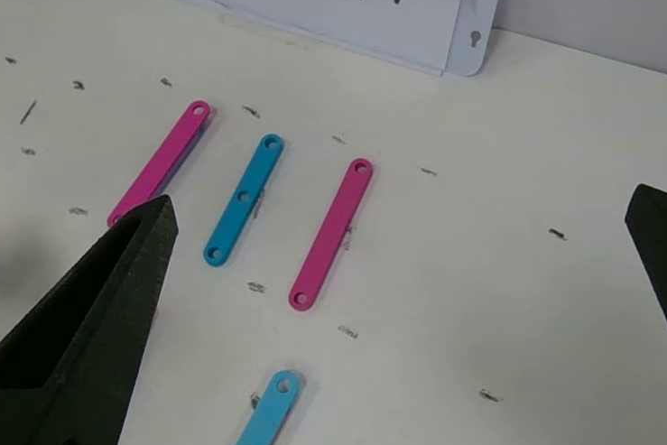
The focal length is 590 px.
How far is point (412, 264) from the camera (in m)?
0.429
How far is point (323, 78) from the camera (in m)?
0.507
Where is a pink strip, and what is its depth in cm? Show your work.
Position in the image: (346, 204)
Edges: (296, 308), (366, 160)
Span in pixels = √((366 − 296)² + (308 − 160)²) = 164 px
Real span ≈ 12.8 cm
Depth = focal length × real span ÷ span in pixels = 590 × 12.8 ÷ 164 = 46.0 cm
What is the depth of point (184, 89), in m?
0.520
